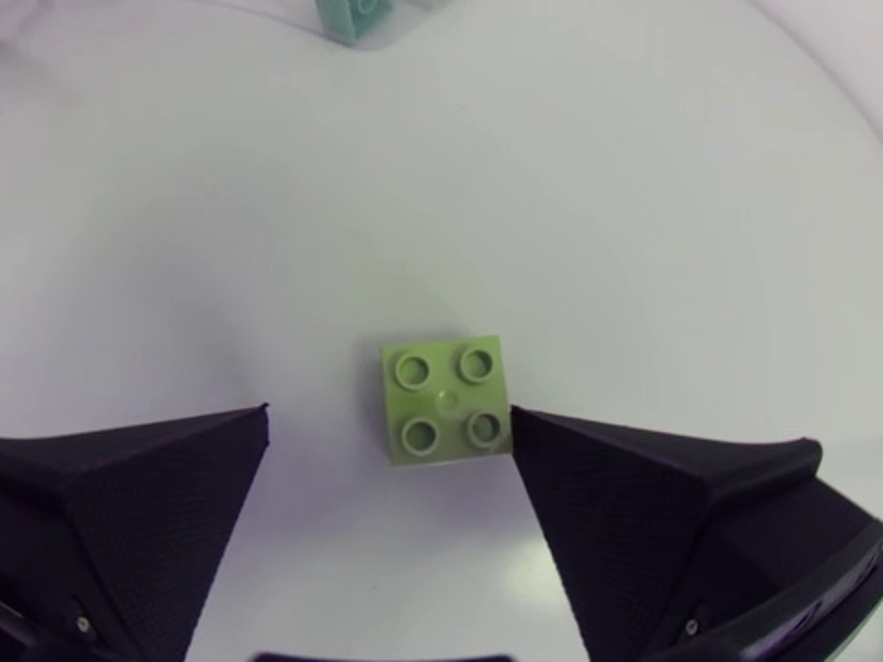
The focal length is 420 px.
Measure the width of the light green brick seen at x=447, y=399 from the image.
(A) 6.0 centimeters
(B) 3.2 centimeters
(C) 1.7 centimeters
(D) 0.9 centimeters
(B)

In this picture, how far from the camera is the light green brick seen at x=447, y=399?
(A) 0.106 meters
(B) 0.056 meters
(A)

